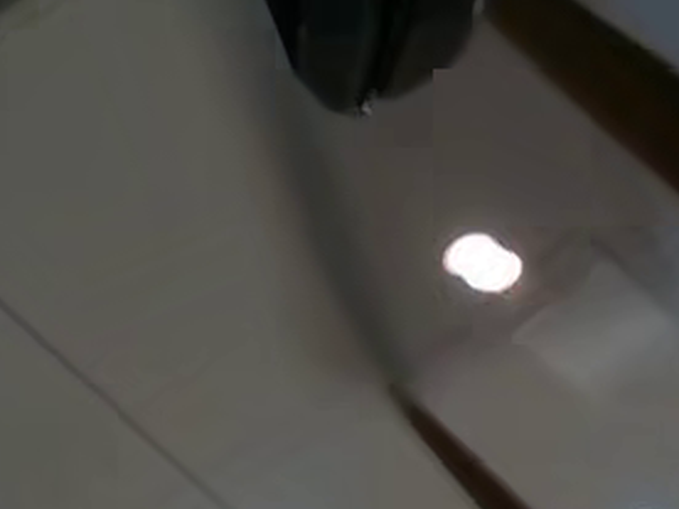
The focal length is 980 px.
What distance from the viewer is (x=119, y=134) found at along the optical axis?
811 millimetres

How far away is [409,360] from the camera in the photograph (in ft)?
3.532

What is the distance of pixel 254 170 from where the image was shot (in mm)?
852

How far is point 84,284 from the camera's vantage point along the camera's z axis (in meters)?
0.885

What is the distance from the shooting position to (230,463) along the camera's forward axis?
3.619 ft

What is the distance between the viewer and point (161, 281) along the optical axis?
2.960 feet

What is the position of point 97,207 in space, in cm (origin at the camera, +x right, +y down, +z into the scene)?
(-21.2, -4.1, 84.3)

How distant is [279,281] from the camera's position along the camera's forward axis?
0.935 metres

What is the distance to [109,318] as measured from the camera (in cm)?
91.5

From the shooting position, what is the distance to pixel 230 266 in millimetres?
910
